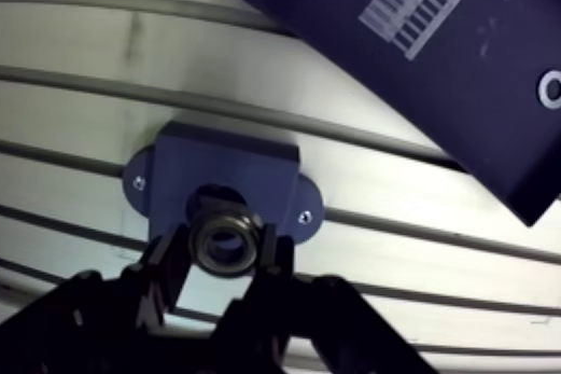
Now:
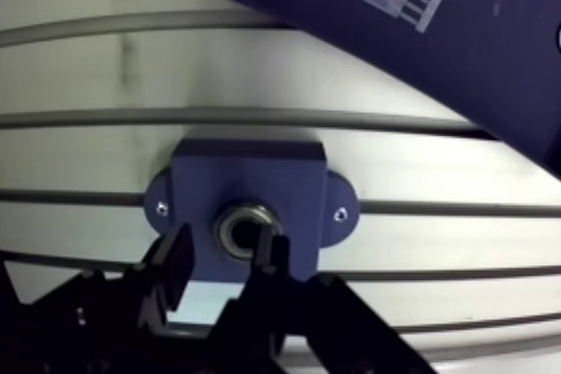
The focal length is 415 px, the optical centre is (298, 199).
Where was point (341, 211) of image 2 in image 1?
[306, 214]
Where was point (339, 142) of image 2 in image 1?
[315, 149]
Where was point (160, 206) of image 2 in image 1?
[138, 180]
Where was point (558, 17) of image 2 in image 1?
[541, 67]
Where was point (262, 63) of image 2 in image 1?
[257, 63]
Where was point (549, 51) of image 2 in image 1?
[527, 97]
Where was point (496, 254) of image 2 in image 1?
[449, 282]
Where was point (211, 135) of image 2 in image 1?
[198, 121]
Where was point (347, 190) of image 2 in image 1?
[315, 195]
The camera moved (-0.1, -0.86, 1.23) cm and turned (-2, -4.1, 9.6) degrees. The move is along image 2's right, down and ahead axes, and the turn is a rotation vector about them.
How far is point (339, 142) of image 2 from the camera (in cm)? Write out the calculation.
Match in image 1: (315, 149)
Lens distortion: small
With the camera's turn undone = (315, 149) rotated by (2, 4.1, -9.6) degrees = (335, 129)
Shift in y = 129 − 142 = -13 px
Pixels from centre = 129 − 199 = -70 px
Depth = (focal length × move down − pixels from centre × move ahead) ÷ shift = (415 × (-0.86) − (-70) × 1.23) ÷ (-13) = (-356.9 − (-86.1)) ÷ (-13) = -270.8 ÷ (-13) = 20.8 cm
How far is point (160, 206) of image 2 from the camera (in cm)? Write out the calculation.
Match in image 1: (138, 180)
Lens distortion: too large to triangulate
Depth ≈ 22.0 cm
